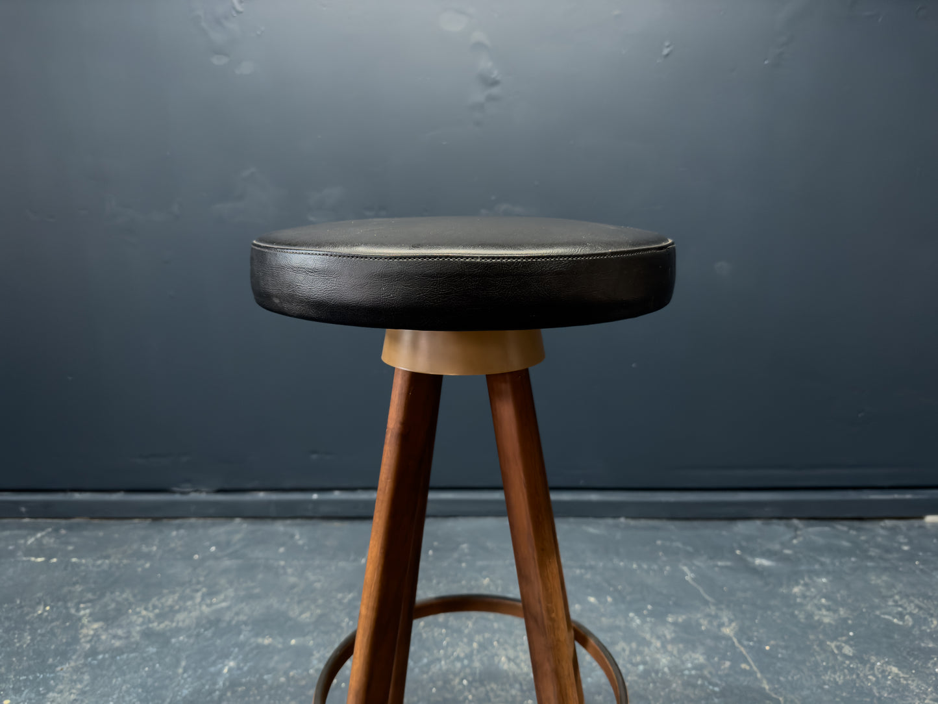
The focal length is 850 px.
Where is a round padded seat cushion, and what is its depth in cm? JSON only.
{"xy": [461, 273], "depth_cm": 69.5}
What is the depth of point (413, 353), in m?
0.858
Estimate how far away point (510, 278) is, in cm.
69.8
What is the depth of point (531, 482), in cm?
87.4
